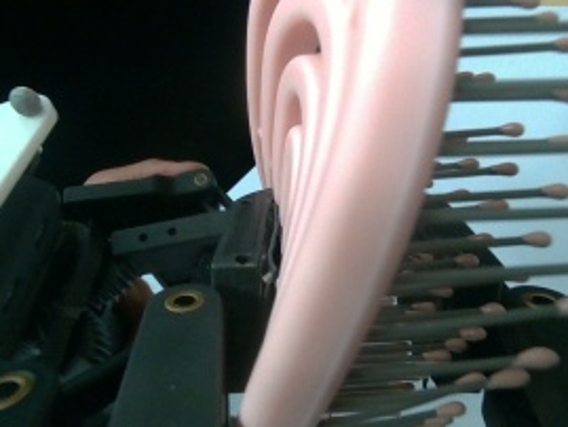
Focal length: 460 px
Camera distance of the spot at pixel 26,332?
1: 10cm
2: 15cm
2
What is the direct line distance between the spot at pixel 222,64 and the spot at pixel 199,34?
1: 6cm
2: 8cm
2
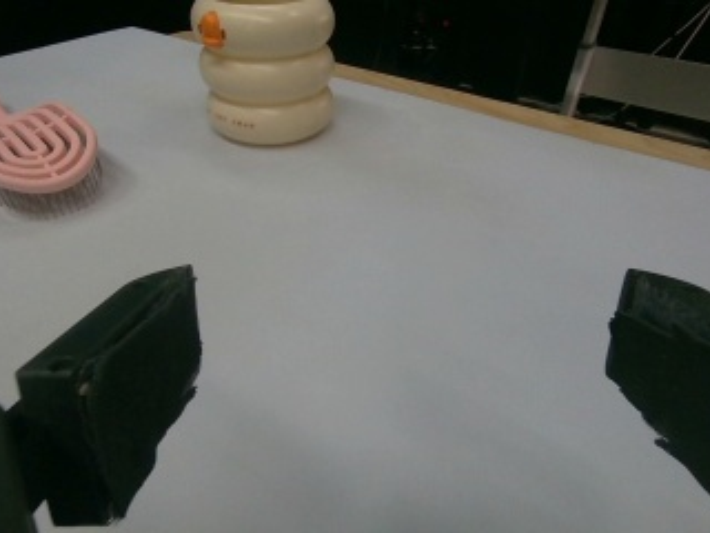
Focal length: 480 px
Camera distance of the spot at pixel 220,76?
1: 34cm
2: 73cm
1
What is the direct line distance between the spot at pixel 369,407 and the spot at pixel 362,54?
1: 344cm
2: 161cm
2
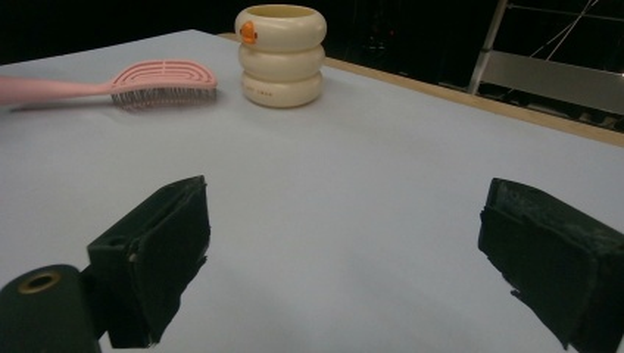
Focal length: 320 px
Camera distance of the spot at pixel 275,161?
1: 42cm
2: 29cm
3: 60cm
4: 21cm
2
What is the direct line distance between the spot at pixel 302,271 and the spot at pixel 208,266?
1: 6cm
2: 3cm
3: 4cm
1
